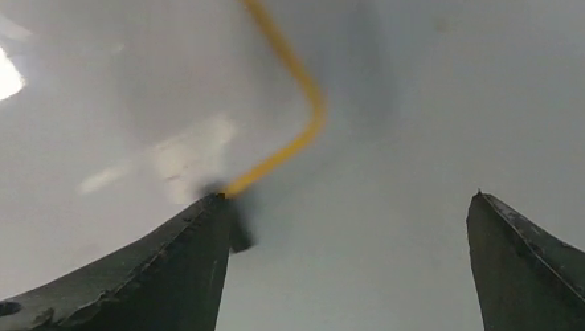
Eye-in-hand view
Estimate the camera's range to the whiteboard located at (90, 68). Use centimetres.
24.5 centimetres

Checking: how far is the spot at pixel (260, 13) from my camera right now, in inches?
9.7 inches

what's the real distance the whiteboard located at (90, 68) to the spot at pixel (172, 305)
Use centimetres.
16.5 centimetres

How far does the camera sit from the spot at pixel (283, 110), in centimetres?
26.7 centimetres

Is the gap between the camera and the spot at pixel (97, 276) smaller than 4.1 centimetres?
nope

